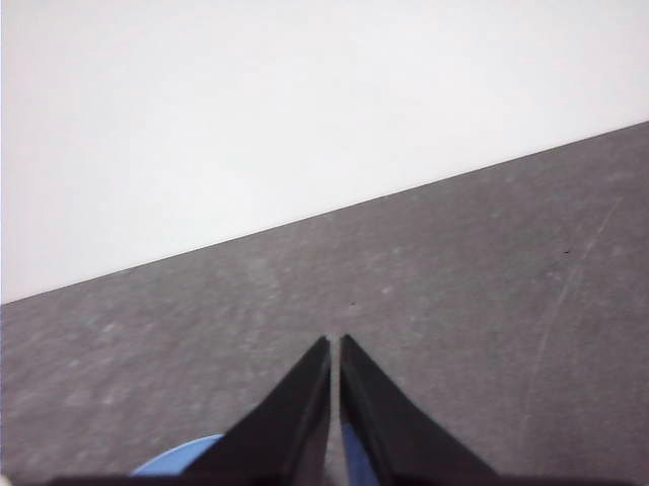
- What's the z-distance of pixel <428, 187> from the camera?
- That's 0.732 meters.
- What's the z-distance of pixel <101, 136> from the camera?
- That's 0.740 meters.
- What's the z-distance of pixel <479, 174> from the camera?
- That's 0.712 meters.
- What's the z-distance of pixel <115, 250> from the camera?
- That's 0.841 meters.
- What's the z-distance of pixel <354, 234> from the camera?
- That's 0.668 meters.
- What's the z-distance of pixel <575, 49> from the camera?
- That's 0.634 meters.
